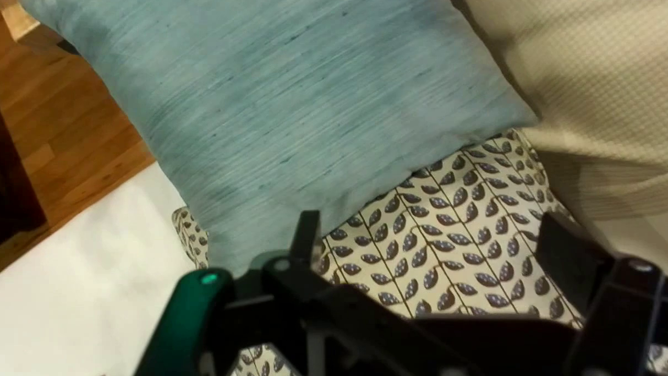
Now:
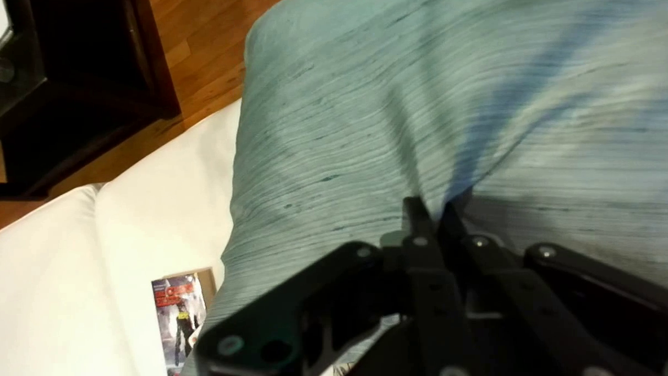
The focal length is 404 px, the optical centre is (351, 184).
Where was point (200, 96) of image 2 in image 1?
[69, 199]
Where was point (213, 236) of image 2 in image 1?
[103, 337]
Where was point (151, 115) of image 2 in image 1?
[8, 229]
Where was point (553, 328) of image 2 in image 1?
on the gripper
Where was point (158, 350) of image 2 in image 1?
out of view
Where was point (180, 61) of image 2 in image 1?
[41, 166]
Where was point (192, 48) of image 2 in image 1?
[56, 150]
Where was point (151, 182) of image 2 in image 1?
[17, 293]
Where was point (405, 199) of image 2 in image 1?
moved
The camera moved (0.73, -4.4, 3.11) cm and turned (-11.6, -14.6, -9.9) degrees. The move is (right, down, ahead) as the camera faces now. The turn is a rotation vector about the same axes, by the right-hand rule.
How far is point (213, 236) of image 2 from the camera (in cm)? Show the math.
In image 1: (103, 337)
Lens distortion: small
With the camera's turn undone = (103, 337) rotated by (11.6, 14.6, 9.9) degrees = (223, 208)
Shift in y = 208 - 236 = -28 px
Pixels from centre = 208 - 184 = 24 px
Depth = (focal length * move down - pixels from centre * move ahead) / shift = (404 * (-4.4) - 24 * 3.11) / (-28) = (-1777.6 - 74.64) / (-28) = -1852.24 / (-28) = 66.2 cm
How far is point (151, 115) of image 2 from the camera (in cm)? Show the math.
In image 1: (8, 229)
Lens distortion: small
With the camera's turn undone = (8, 229) rotated by (11.6, 14.6, 9.9) degrees = (158, 103)
Shift in y = 103 - 115 = -12 px
Pixels from centre = 103 - 184 = -81 px
Depth = (focal length * move down - pixels from centre * move ahead) / shift = (404 * (-4.4) - (-81) * 3.11) / (-12) = (-1777.6 - (-251.91)) / (-12) = -1525.69 / (-12) = 127.1 cm
